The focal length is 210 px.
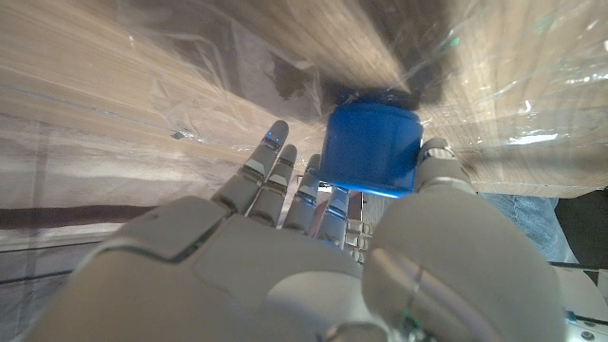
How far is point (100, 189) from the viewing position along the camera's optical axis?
44.9 cm

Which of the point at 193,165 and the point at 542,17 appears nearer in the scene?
the point at 542,17

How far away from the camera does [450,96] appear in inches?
4.79

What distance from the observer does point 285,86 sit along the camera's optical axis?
0.447ft

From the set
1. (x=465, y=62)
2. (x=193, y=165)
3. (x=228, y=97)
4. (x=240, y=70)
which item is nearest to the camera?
(x=465, y=62)

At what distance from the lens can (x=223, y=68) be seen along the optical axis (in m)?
0.125

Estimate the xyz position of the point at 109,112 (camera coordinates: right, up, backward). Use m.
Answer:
(-0.247, 0.076, -0.263)

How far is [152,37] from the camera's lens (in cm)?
10.4

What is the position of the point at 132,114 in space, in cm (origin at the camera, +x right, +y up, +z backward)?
(-21.5, 7.3, -25.9)

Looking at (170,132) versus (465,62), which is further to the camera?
(170,132)

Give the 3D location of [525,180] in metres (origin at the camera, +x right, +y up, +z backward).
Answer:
(0.345, -0.002, -0.333)

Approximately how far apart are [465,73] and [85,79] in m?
0.260

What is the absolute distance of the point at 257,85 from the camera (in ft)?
0.454

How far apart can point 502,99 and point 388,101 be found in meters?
0.060

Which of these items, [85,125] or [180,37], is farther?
[85,125]

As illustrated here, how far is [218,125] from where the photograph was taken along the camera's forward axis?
0.836ft

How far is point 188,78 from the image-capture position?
5.58 inches

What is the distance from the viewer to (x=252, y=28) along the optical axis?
89 mm

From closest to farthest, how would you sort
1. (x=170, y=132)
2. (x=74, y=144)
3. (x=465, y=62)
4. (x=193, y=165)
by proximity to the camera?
(x=465, y=62) < (x=170, y=132) < (x=74, y=144) < (x=193, y=165)

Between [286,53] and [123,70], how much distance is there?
12.4 centimetres

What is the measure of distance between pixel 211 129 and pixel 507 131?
304mm

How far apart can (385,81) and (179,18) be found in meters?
0.101

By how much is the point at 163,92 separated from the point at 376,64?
169 mm
